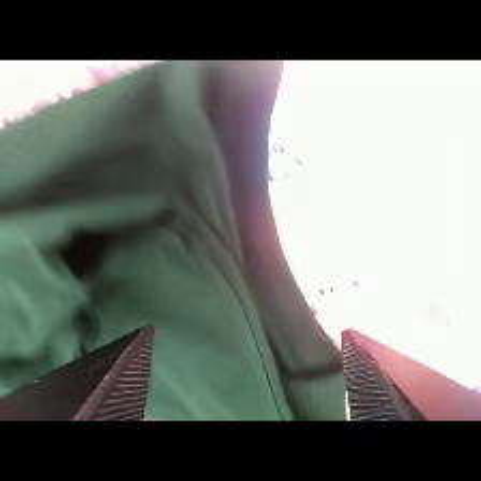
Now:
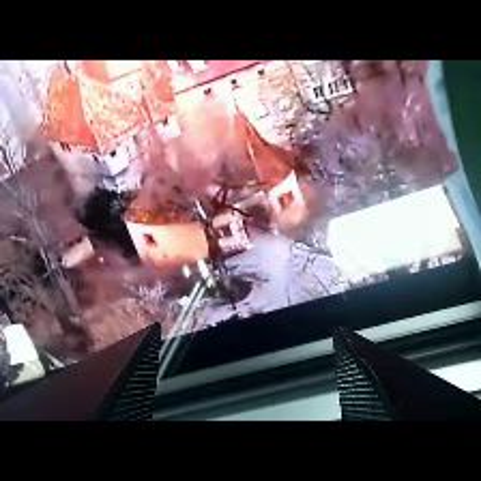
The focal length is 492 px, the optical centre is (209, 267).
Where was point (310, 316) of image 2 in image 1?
out of view
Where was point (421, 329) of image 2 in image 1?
out of view
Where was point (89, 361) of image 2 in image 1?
on the gripper
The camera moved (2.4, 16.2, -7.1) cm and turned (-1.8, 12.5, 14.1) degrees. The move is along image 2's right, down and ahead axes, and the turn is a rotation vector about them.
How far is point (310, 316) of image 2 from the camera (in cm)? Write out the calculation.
In image 1: out of view, so can't triangulate
Depth by eye ≈ 38.9 cm
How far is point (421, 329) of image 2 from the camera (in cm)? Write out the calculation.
In image 1: out of view, so can't triangulate
Depth by eye ≈ 38.6 cm
